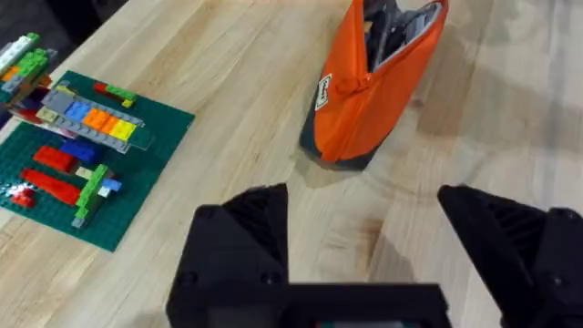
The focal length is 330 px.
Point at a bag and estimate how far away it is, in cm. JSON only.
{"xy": [365, 100], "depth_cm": 28.8}
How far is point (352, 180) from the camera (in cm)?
34.9
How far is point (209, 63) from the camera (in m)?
0.404
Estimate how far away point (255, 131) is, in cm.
36.7
